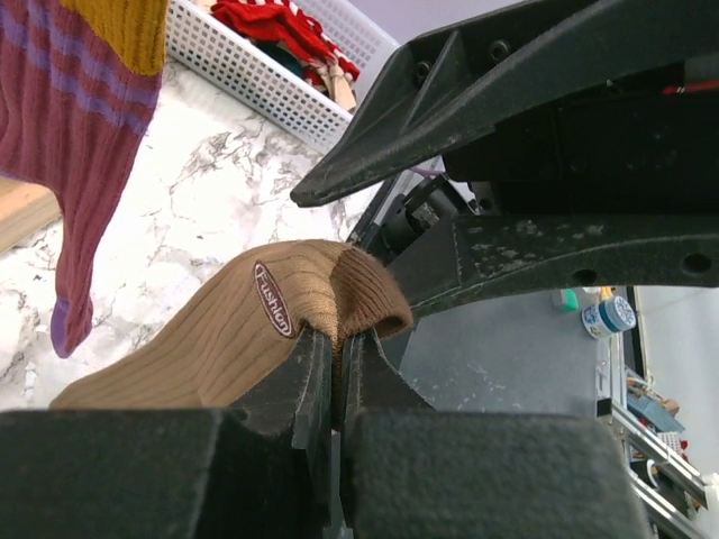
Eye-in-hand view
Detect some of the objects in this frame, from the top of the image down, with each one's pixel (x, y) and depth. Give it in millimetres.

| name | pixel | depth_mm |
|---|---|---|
| red cloth | [273, 20] | 610 |
| white plastic basket | [194, 38] | 528 |
| green object | [284, 57] | 632 |
| wooden block | [25, 208] | 351 |
| white plastic jar | [615, 314] | 808 |

